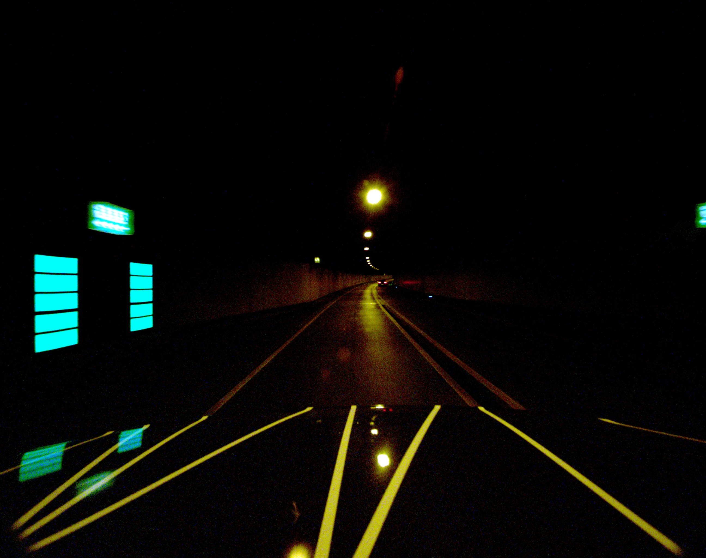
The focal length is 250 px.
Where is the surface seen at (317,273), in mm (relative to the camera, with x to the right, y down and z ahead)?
(-2851, -623, 19436)

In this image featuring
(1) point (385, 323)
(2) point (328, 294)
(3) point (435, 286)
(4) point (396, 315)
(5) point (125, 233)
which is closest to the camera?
(5) point (125, 233)

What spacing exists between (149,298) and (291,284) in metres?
7.83

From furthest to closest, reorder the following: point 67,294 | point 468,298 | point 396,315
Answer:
1. point 468,298
2. point 396,315
3. point 67,294

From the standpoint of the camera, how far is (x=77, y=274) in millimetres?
5108

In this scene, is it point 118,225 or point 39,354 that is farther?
point 118,225

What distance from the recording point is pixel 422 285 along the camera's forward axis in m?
25.7

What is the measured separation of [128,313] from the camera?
20.3 ft

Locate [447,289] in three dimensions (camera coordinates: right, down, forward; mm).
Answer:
(6714, 559, 17841)

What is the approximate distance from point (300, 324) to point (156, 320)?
4431 millimetres

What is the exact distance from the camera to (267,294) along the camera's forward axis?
1219 cm

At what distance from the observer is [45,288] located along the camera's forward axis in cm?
448

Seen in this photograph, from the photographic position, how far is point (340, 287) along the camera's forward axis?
3451 centimetres

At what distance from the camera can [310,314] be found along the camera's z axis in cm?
1226

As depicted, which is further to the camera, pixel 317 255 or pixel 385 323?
pixel 317 255

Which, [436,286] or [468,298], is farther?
[436,286]

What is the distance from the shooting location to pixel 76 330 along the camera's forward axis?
5066 millimetres

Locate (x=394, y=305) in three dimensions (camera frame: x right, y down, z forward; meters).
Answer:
(2.36, 1.40, 14.62)

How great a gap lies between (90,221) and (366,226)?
11.9 metres

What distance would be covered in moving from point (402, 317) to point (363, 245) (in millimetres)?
15077

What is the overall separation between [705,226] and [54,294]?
1402 cm

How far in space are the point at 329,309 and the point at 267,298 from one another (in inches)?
143

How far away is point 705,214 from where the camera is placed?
581 centimetres
